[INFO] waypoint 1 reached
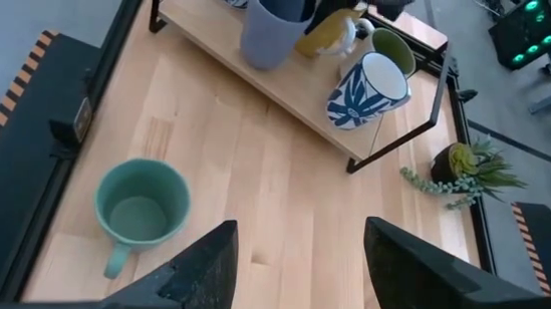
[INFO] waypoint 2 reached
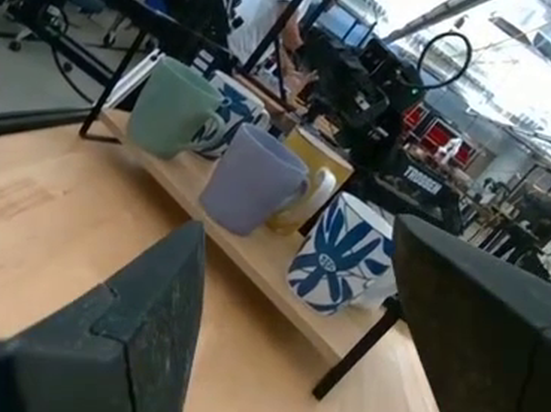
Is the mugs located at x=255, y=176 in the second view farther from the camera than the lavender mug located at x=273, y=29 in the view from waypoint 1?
Yes.
